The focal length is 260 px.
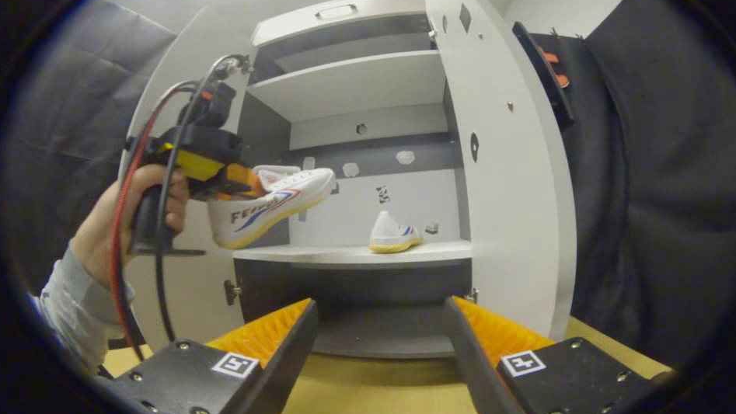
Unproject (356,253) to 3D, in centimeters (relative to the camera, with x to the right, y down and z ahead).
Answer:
(-2.0, 9.0, 41.6)

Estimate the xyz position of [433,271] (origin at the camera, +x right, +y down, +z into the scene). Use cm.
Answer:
(16.4, 18.7, 59.7)

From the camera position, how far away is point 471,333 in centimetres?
9.8

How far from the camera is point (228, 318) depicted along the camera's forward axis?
394mm

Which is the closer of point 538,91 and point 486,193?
point 538,91

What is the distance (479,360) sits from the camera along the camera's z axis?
0.249 ft

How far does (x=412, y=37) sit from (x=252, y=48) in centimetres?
44.5

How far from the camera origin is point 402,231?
413mm

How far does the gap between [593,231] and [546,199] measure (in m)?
0.90

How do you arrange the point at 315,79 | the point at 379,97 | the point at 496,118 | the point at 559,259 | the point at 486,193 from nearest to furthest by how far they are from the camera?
the point at 559,259
the point at 496,118
the point at 486,193
the point at 315,79
the point at 379,97

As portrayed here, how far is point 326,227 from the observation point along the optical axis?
71.2cm

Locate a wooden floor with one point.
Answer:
(364, 412)

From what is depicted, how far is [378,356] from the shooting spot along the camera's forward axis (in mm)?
350

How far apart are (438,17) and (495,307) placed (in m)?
0.53

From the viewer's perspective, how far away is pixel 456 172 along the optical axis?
0.59 metres

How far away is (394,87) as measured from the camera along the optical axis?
57.9 centimetres

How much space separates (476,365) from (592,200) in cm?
97.1

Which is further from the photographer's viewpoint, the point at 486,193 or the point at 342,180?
the point at 342,180
